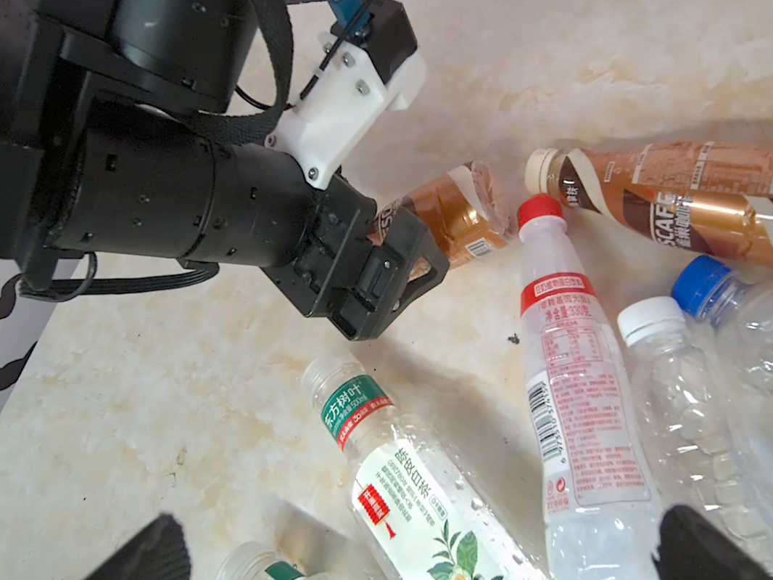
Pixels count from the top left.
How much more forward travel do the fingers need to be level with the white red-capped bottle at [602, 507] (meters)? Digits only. 0.082
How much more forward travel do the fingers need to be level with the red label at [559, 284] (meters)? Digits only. 0.177
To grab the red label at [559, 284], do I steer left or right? right
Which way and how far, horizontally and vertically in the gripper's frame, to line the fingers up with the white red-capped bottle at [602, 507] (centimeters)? right 8.2, down 10.0
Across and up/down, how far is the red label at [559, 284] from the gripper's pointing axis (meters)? right 0.081, down 0.049
